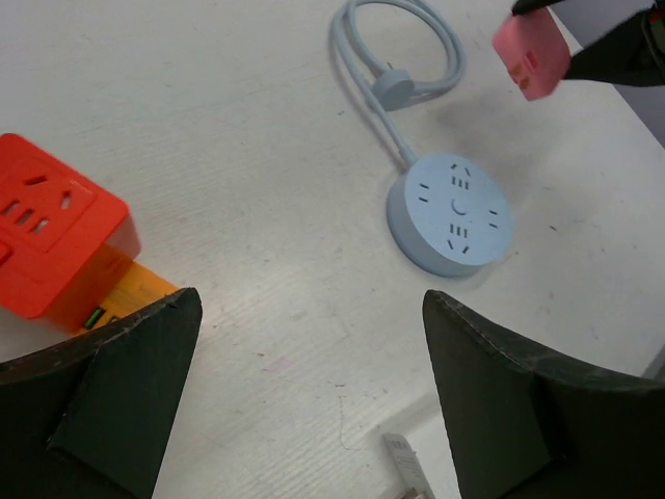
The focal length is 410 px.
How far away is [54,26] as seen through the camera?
293mm

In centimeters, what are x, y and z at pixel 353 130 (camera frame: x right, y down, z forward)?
(2.5, -10.7, 35.4)

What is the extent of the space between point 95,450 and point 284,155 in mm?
265

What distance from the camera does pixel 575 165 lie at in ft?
1.457

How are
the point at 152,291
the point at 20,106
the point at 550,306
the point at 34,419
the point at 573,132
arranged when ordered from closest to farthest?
the point at 34,419, the point at 152,291, the point at 20,106, the point at 550,306, the point at 573,132

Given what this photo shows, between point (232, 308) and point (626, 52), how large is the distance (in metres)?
0.336

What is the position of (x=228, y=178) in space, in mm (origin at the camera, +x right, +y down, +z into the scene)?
(-70, -55, 298)

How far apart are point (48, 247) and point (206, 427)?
0.136 metres

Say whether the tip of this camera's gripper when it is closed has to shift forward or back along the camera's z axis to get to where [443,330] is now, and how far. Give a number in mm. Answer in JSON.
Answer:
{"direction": "back", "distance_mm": 25}

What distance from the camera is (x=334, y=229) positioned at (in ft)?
1.026

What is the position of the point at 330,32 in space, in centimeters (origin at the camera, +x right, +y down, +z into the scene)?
(0.6, -21.2, 38.9)

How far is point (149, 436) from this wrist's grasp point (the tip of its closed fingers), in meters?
0.067

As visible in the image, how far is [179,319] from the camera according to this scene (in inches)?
5.15

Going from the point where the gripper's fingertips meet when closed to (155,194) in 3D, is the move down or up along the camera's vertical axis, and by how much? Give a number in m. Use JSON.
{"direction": "up", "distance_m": 0.056}

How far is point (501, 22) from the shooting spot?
49.7cm

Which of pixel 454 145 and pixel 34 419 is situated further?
pixel 454 145

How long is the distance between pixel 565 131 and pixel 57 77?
49.5cm

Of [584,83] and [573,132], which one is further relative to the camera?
[584,83]

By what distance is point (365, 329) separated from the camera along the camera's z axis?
0.292m

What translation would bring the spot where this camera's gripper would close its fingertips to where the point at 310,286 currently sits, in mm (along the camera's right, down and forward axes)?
(-5, 7, 140)

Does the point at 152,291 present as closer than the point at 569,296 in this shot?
Yes

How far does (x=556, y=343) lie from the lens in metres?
0.346

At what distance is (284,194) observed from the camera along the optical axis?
1.013 feet

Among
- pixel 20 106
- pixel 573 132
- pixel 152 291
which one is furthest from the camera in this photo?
pixel 573 132

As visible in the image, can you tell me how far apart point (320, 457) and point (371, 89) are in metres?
0.298

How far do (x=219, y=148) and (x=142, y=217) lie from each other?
78 mm

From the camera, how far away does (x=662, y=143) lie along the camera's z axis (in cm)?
55.5
